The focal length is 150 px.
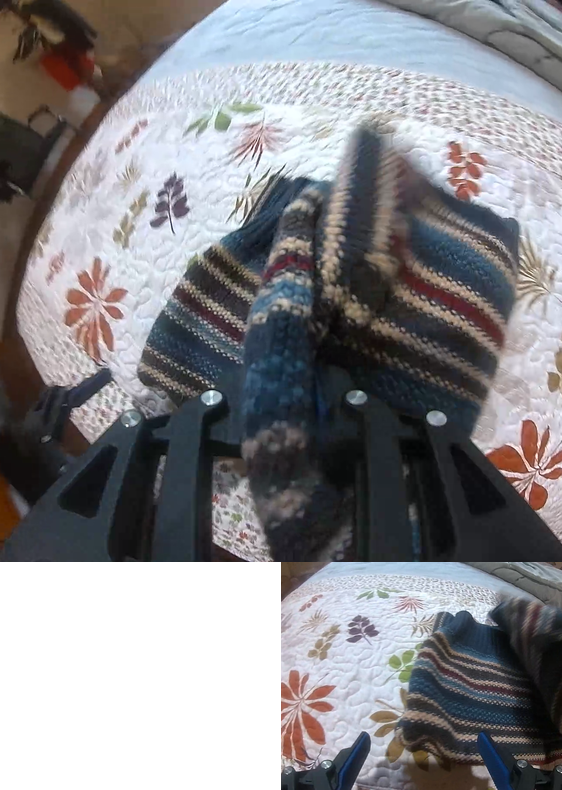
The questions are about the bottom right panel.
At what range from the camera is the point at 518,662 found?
0.253 meters

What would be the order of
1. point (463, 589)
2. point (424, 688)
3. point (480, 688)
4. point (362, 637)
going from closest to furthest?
point (424, 688)
point (480, 688)
point (362, 637)
point (463, 589)

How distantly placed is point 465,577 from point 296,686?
0.705m

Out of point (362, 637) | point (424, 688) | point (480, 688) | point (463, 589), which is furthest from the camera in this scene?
point (463, 589)

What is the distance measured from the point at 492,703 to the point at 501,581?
779mm

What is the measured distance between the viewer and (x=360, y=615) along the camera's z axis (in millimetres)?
314

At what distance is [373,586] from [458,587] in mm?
290

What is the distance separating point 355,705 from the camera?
0.654 feet

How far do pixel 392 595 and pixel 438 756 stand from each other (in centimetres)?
40.3

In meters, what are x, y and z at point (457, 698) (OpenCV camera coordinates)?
(0.047, 0.030, 0.199)

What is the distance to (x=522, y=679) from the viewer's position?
235mm

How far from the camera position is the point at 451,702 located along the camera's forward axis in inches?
7.61

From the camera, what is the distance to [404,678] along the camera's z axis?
236mm

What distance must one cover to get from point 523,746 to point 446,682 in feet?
0.506

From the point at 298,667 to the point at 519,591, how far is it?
92.1cm

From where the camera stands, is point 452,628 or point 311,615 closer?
point 452,628

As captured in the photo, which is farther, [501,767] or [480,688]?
[480,688]

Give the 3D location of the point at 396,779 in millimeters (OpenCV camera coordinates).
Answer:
(-32, 128, 157)

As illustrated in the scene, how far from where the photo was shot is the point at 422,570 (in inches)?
21.86

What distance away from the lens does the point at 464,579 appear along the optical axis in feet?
1.786

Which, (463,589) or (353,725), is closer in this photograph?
(353,725)

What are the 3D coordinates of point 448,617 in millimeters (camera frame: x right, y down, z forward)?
(52, -117, 287)

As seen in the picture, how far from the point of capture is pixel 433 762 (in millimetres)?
174
